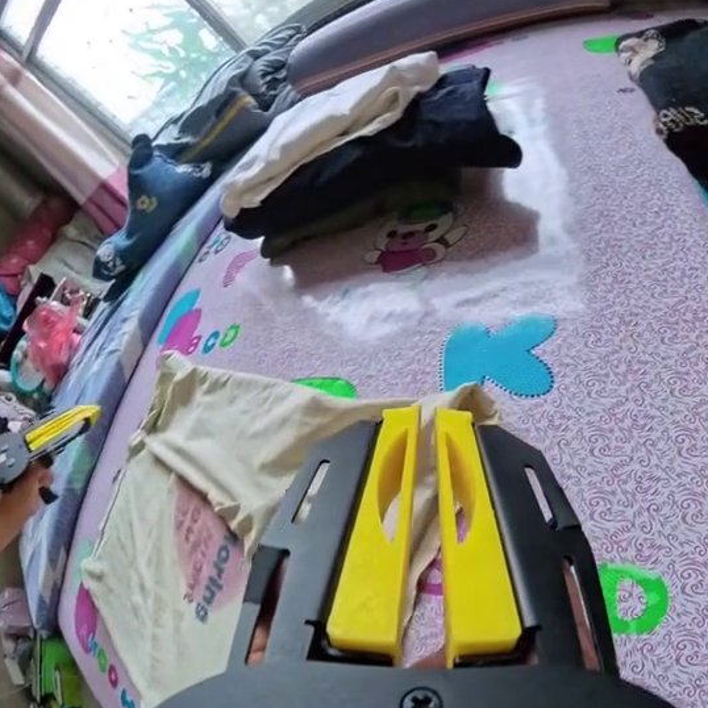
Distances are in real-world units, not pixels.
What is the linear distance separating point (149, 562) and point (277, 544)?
0.443m

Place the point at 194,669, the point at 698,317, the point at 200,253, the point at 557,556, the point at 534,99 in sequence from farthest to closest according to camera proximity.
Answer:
the point at 200,253, the point at 534,99, the point at 194,669, the point at 698,317, the point at 557,556

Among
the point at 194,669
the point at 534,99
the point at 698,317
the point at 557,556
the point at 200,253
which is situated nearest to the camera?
the point at 557,556

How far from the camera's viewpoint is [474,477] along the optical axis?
8.3 cm

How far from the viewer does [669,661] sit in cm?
9.6

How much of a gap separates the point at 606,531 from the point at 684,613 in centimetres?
6.7

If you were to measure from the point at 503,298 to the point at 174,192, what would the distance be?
1.092 metres

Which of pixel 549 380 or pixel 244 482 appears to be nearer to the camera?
pixel 549 380

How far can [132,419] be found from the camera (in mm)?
627

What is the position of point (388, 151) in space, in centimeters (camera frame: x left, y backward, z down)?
(-2.8, -34.5, -20.2)

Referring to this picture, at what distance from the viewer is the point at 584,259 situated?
26.0 cm

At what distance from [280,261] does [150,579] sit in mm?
463

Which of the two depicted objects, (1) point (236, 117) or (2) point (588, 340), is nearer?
(2) point (588, 340)

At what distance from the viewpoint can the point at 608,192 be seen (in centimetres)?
28.2

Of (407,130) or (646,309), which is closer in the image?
(646,309)

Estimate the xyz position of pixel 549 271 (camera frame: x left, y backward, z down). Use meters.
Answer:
(-0.157, -0.275, -0.072)

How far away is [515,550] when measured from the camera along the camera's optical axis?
0.062m

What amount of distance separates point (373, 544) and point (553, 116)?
0.547m

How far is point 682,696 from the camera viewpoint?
0.080 metres

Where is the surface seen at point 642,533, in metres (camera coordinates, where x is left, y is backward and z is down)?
(-0.155, -0.143, 0.093)

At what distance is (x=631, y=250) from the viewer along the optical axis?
240 mm

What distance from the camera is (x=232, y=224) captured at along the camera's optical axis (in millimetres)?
519

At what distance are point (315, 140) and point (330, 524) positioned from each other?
0.443 meters
